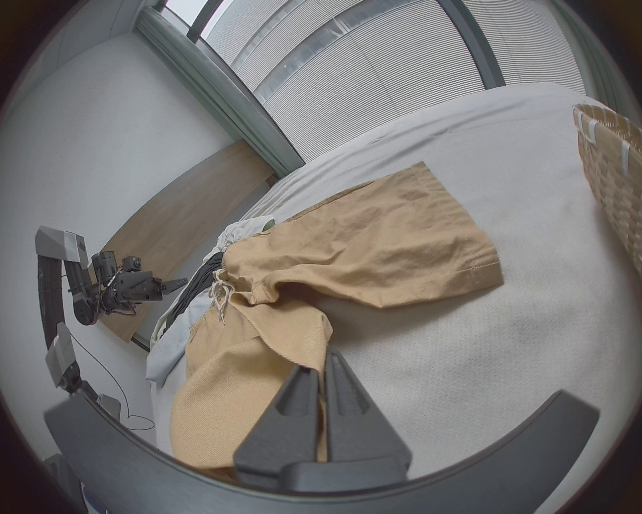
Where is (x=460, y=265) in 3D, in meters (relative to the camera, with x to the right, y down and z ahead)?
(0.098, 0.005, 0.101)

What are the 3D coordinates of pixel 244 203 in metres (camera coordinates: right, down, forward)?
(-0.542, -0.390, 1.148)

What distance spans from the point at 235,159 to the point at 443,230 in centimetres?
139.5

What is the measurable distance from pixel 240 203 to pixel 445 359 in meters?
1.292

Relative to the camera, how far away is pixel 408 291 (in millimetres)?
113

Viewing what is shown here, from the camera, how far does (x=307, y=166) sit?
3.331 ft

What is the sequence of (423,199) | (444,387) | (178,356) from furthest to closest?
(178,356), (423,199), (444,387)

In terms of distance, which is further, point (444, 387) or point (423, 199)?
point (423, 199)

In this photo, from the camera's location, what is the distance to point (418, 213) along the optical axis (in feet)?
0.536

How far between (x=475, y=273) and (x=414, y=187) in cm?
15.3

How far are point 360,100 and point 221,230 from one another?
1.180 meters

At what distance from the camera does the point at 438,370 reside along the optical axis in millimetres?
77

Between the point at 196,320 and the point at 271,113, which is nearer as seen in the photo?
the point at 196,320

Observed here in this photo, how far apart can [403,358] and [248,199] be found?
4.338ft

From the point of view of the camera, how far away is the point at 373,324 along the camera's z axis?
12.5 centimetres

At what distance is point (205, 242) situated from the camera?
2.963 ft

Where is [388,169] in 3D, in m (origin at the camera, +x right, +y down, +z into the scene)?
(0.128, -0.166, 0.292)

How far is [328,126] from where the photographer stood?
100.9 cm

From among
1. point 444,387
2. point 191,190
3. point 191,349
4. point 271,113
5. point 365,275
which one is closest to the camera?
point 444,387

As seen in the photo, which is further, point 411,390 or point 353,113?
point 353,113

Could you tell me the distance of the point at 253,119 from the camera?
0.972m

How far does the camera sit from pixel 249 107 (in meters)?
0.906

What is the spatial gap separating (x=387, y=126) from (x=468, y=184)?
721 millimetres
